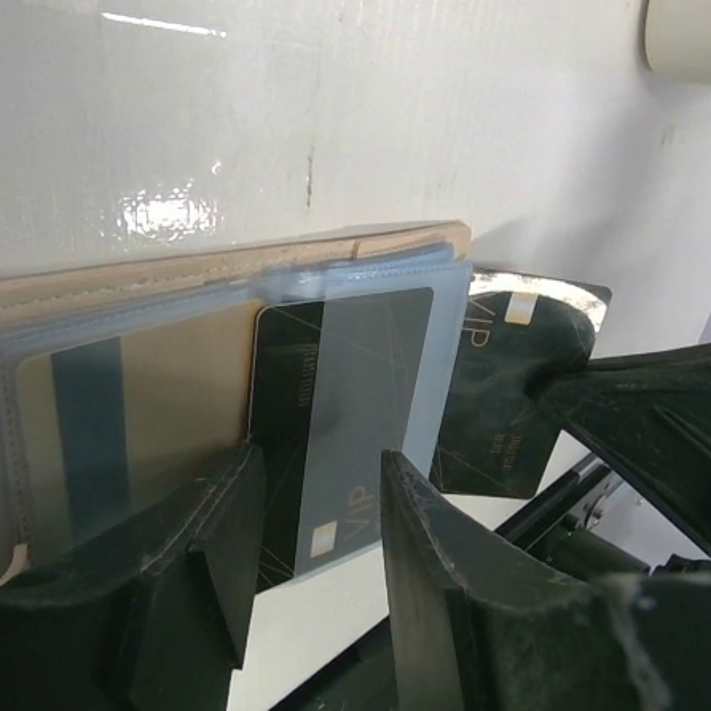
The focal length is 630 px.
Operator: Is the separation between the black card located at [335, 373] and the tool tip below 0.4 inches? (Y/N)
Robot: N
